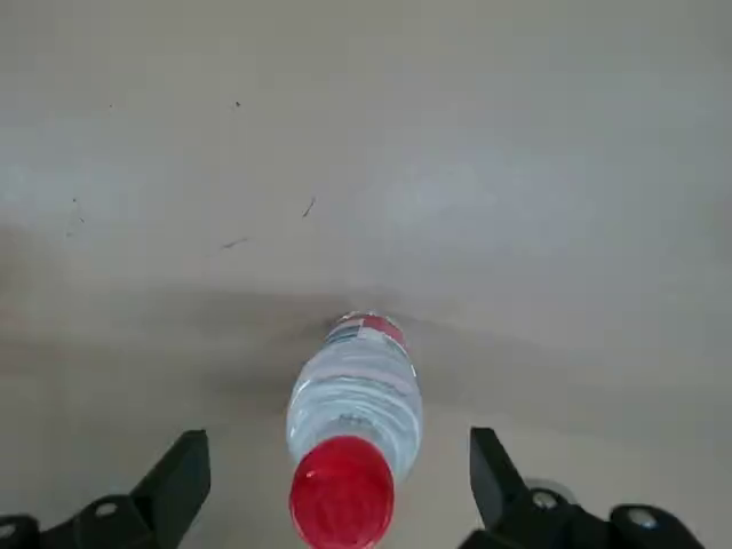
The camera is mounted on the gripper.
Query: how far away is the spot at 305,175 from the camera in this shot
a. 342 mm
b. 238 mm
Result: a
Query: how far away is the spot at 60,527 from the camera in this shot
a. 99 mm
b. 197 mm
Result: a
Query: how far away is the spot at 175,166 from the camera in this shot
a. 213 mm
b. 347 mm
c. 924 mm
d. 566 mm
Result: b
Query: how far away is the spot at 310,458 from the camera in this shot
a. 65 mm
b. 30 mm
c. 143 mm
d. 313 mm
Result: c
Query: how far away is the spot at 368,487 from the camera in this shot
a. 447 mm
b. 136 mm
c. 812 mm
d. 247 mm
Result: b
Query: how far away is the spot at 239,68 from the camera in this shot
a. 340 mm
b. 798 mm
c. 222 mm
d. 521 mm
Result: a
